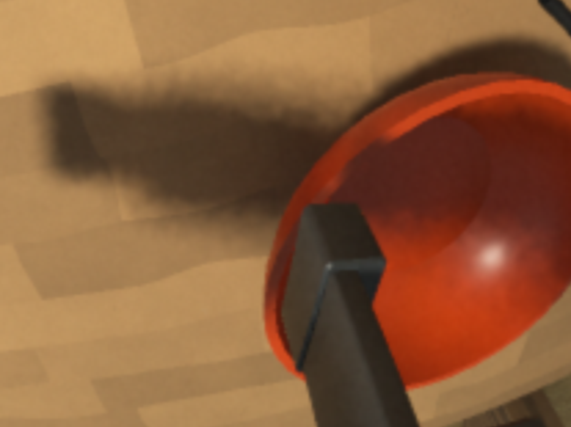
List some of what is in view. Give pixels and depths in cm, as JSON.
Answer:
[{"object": "bowl", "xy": [462, 213], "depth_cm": 18.7}]

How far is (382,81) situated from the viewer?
0.503 feet

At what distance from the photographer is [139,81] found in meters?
0.135

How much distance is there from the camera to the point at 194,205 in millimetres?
162

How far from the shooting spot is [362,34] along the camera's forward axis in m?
0.143

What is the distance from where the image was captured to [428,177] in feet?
0.568
